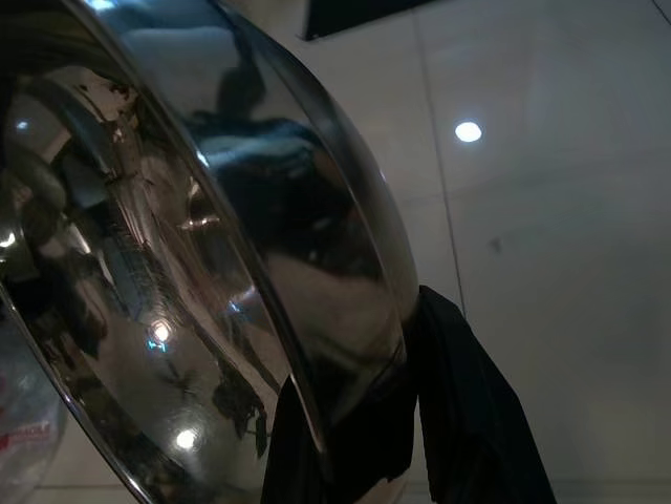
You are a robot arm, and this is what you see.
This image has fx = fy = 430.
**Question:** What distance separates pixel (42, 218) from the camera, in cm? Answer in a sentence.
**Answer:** In this image, the depth of pixel (42, 218) is roughly 17.7cm.

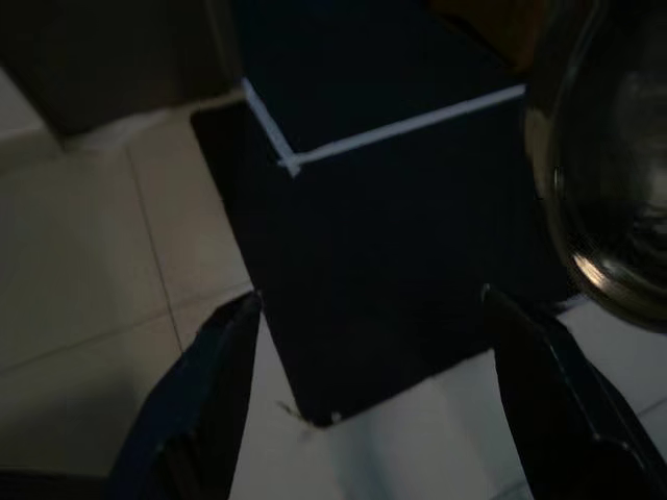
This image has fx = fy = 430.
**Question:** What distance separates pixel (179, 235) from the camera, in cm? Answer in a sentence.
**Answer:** In this image, the depth of pixel (179, 235) is roughly 93.3cm.

